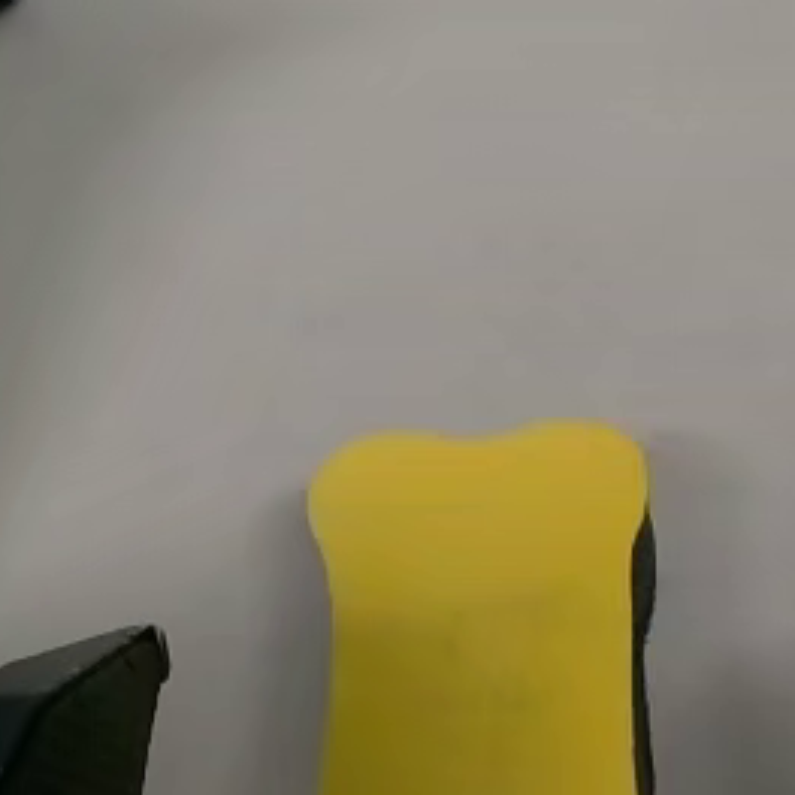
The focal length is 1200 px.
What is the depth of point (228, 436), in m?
0.15
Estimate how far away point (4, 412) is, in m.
0.16
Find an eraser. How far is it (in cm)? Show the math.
Location: (488, 760)
Edge pixels: (321, 763), (651, 763)
Span in pixels = 651 - 321 = 330 px
Actual span ≈ 2.9 cm
Depth = focal length · actual span / span in pixels = 1200 · 2.9 / 330 = 10.5 cm
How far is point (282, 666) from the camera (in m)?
0.13
